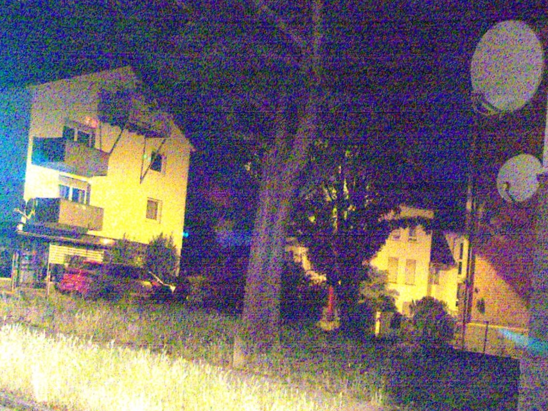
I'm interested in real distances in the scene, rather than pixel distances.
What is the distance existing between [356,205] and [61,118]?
1615cm

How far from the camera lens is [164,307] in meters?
16.0

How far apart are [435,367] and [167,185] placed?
1089 inches

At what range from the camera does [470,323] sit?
70.9 feet

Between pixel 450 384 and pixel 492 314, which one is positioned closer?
pixel 450 384

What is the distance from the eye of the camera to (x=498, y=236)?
21.0m

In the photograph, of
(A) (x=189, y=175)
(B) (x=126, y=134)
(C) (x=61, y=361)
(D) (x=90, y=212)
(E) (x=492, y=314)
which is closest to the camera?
(C) (x=61, y=361)

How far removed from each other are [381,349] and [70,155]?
20.2 m

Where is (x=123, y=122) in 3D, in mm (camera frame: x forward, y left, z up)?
(33838, 7681, 3977)

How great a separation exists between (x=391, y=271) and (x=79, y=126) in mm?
20750

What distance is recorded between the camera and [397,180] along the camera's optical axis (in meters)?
21.2

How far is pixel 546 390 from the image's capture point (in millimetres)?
6776

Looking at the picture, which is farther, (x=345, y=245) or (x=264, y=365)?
(x=345, y=245)

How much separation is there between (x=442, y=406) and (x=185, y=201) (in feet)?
105

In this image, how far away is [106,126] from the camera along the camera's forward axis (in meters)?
34.1

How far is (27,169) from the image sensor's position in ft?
99.3

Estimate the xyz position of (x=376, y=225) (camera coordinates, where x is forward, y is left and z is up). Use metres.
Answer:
(22.69, -3.71, -0.70)

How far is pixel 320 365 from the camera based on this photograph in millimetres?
10196

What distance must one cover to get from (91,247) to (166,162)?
23.4 ft

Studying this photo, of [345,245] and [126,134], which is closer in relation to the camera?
[345,245]

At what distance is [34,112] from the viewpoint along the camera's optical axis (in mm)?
30703

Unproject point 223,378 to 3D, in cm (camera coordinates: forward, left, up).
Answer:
(835, 68, -223)

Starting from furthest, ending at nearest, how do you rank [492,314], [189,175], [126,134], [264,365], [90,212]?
1. [189,175]
2. [126,134]
3. [90,212]
4. [492,314]
5. [264,365]
